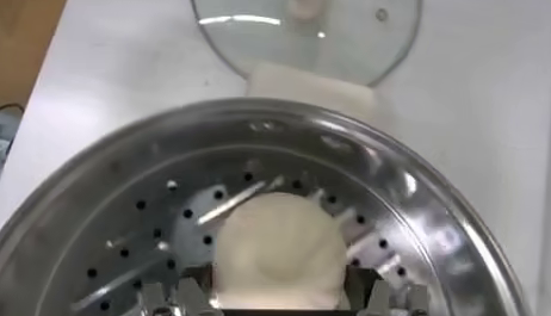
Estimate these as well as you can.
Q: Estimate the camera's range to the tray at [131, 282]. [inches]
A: Around 9.9 in.
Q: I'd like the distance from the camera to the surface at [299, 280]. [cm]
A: Around 22.0 cm.
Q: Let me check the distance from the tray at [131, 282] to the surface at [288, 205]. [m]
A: Around 0.116 m.
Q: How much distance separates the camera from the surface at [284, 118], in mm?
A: Around 229 mm.
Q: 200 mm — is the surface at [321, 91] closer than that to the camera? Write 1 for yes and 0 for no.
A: 0
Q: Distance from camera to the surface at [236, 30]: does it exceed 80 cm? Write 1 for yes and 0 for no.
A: 0
